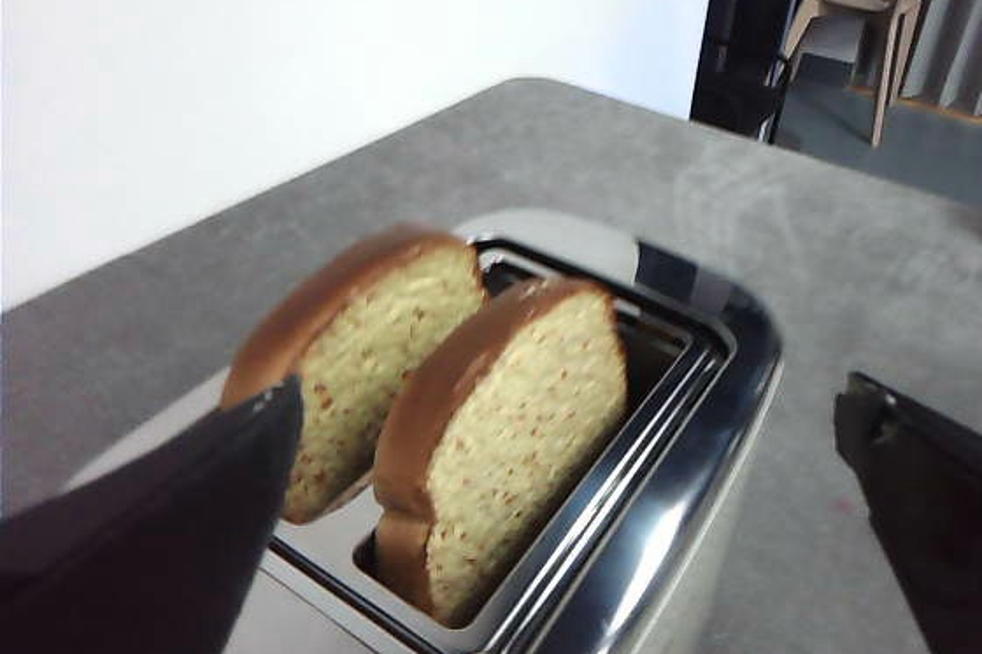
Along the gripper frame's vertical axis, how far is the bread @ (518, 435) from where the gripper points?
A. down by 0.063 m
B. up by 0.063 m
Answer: A
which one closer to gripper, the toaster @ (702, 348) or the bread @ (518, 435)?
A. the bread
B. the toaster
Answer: A
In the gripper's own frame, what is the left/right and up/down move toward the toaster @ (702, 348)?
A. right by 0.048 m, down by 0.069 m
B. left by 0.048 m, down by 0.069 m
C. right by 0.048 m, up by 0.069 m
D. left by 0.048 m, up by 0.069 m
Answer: A
